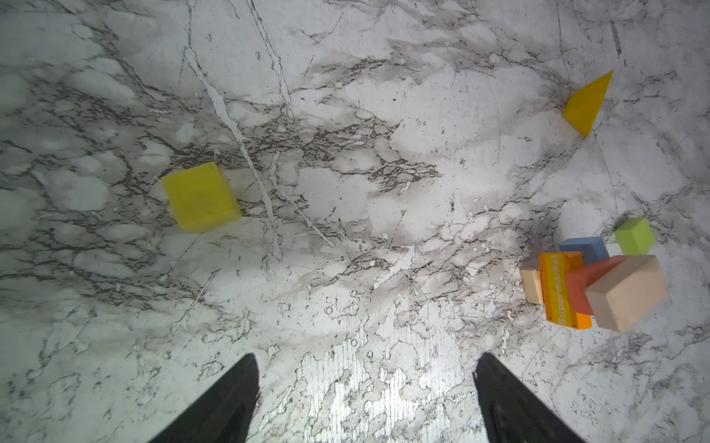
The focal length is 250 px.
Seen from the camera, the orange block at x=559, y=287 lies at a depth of 210 mm.
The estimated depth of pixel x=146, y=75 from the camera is 170 mm.
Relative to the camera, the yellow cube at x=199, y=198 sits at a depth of 146 mm.
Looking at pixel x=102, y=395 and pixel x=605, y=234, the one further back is pixel x=605, y=234.
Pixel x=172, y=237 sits 166 mm from the camera.
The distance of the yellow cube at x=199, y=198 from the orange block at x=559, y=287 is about 277 mm.
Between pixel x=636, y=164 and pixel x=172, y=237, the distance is 484 mm.
